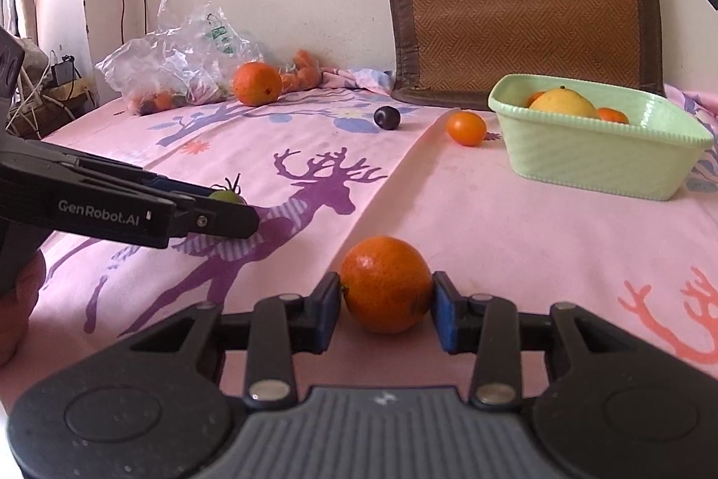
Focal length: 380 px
Find the true width of the small orange.
(A) 7 millimeters (B) 30 millimeters (C) 14 millimeters
B
Give the depth of the small orange relative to the camera.
(A) 60 millimeters (B) 119 millimeters
B
